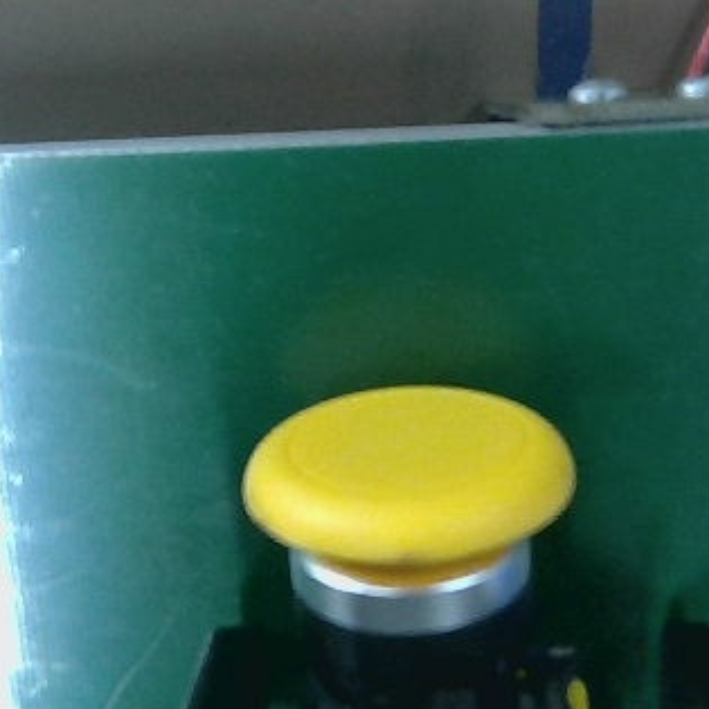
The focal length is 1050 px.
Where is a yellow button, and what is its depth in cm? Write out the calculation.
Location: (390, 482)
Edges: (249, 510), (567, 449)
Span in pixels = √((567 - 249)² + (510 - 449)²) = 324 px
Real span ≈ 4.0 cm
Depth = focal length × real span / span in pixels = 1050 × 4.0 / 324 = 13.0 cm
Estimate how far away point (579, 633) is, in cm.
15.3
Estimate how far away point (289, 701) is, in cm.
15.5
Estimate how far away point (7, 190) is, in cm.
14.1
